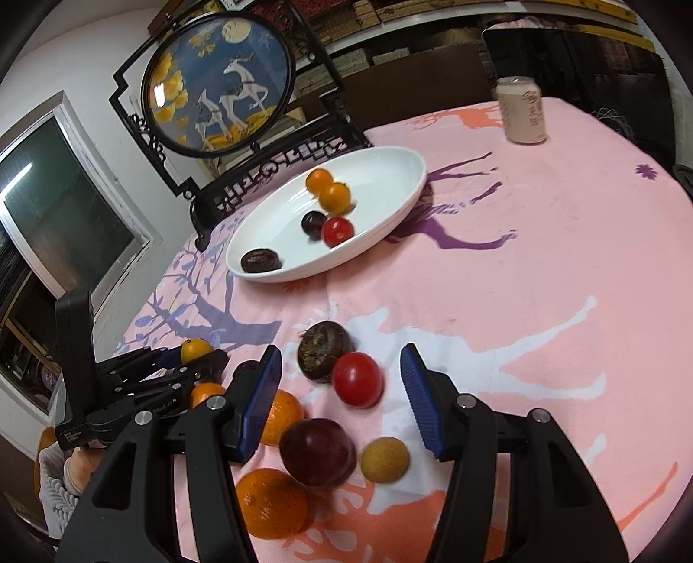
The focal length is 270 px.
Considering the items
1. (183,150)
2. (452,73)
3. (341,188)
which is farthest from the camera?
(452,73)

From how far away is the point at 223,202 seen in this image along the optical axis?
506mm

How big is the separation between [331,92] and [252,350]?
1.442 feet

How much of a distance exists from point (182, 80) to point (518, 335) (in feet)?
1.970

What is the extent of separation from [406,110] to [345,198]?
93.2 cm

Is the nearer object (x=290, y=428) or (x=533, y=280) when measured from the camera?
(x=290, y=428)

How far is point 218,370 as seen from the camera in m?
0.214

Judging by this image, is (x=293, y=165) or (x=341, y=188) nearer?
(x=341, y=188)

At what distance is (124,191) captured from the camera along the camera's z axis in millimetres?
945

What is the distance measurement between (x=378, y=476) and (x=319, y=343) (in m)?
0.091

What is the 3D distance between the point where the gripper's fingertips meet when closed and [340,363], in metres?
0.022

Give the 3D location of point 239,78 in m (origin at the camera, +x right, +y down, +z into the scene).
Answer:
(-0.186, -0.369, 0.349)

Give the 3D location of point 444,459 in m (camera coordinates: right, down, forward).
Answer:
(0.030, 0.053, 0.063)

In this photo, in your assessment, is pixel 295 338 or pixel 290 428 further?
pixel 295 338

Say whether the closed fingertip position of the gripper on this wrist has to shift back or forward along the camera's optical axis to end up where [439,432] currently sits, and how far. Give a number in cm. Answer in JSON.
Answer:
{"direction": "back", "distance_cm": 6.2}

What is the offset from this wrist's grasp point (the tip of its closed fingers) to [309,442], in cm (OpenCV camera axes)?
(-1.8, 4.1, -1.7)

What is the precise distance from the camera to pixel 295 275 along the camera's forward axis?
8.63 inches

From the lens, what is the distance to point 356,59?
840mm

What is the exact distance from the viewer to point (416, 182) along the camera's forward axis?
0.800 ft

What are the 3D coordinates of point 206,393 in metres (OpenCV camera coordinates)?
(-0.103, 0.083, 0.170)

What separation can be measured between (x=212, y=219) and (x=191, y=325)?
30.8 centimetres

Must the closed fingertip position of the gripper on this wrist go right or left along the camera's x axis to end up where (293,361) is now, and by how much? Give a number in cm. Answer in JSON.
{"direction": "left", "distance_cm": 3.8}

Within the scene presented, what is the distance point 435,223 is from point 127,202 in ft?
4.767

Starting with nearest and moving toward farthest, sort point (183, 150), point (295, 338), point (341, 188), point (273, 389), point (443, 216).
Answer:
point (273, 389) < point (295, 338) < point (443, 216) < point (341, 188) < point (183, 150)

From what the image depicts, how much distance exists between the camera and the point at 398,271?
0.211 m

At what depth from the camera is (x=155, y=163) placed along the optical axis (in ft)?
1.349

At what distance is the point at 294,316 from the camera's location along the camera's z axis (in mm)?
227
